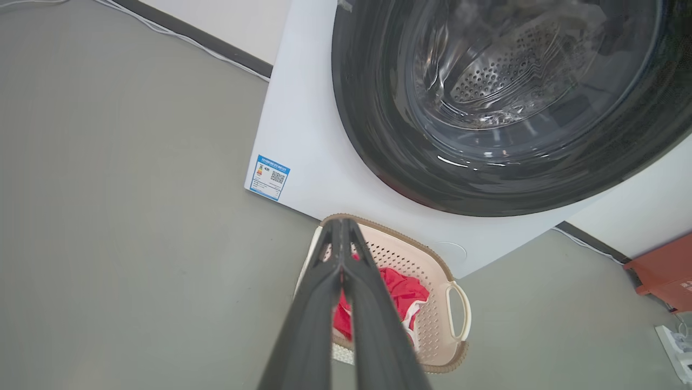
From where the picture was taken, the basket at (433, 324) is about 53.4cm away.
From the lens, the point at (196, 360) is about 41.4cm away.
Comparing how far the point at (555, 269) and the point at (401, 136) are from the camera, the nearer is the point at (401, 136).
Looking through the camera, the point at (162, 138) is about 65.2cm away.
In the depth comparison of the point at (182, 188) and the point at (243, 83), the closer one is the point at (182, 188).
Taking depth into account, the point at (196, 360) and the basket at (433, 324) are 43.1cm apart.
